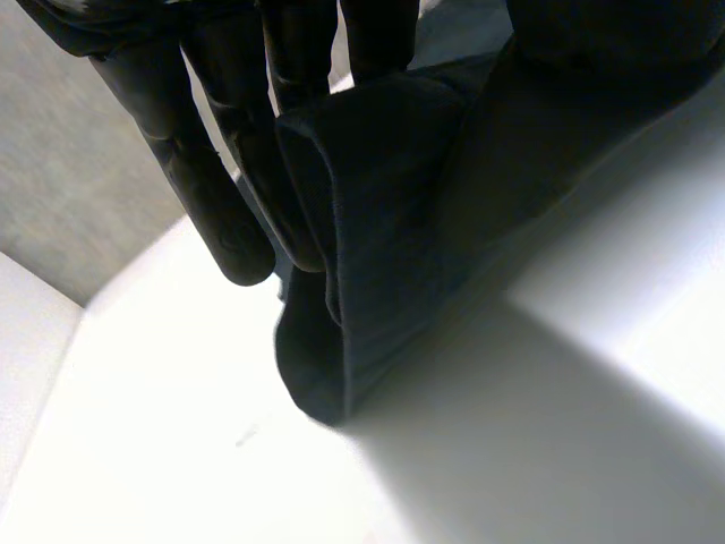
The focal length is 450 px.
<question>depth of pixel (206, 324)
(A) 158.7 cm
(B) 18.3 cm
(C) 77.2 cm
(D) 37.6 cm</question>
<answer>(D)</answer>
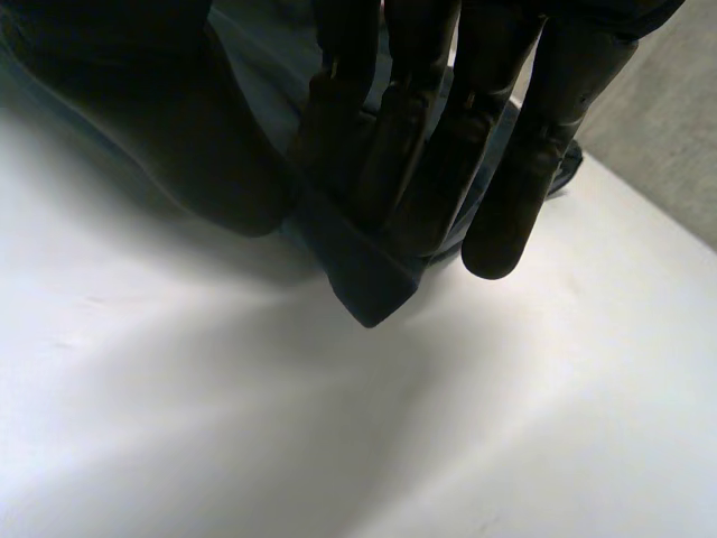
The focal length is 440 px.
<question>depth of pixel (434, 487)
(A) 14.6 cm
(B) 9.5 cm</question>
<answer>(A)</answer>
